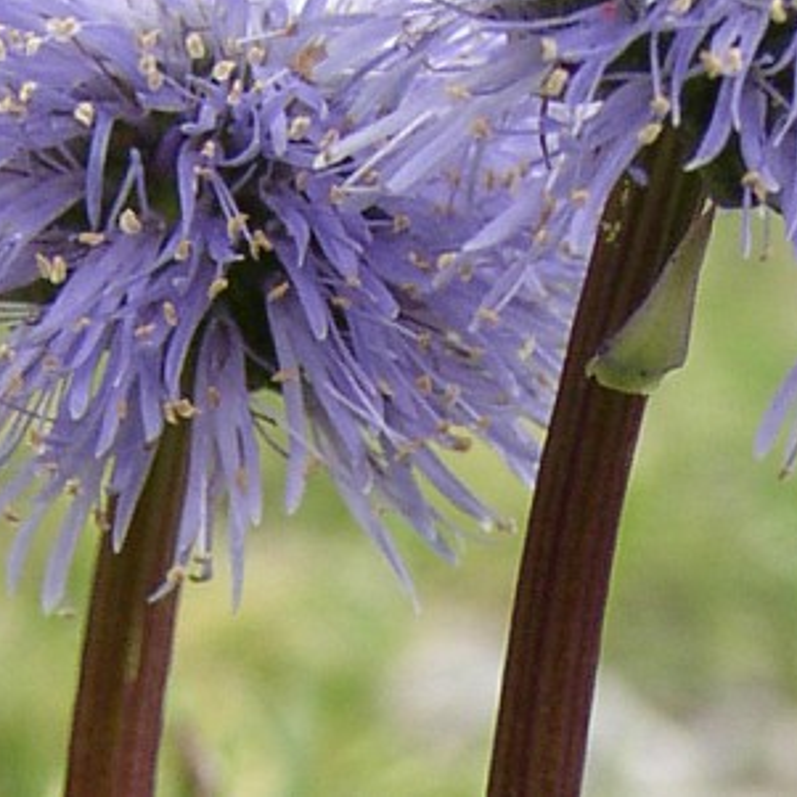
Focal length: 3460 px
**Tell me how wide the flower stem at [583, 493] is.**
0.2 centimetres

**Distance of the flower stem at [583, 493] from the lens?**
8.0 centimetres

